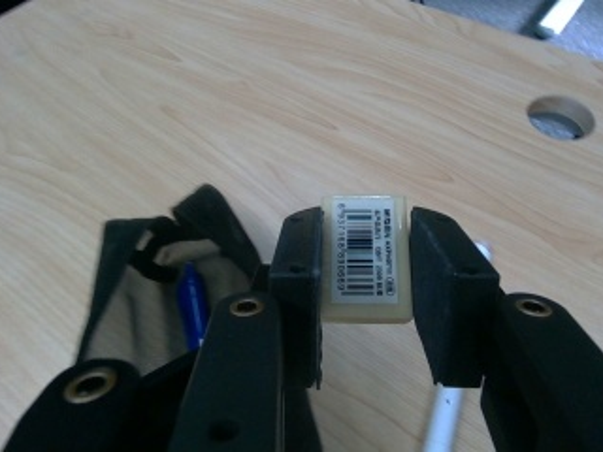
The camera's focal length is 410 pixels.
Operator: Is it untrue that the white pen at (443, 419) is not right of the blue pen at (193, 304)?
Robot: yes
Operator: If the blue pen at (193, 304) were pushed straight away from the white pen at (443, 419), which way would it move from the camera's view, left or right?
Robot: left
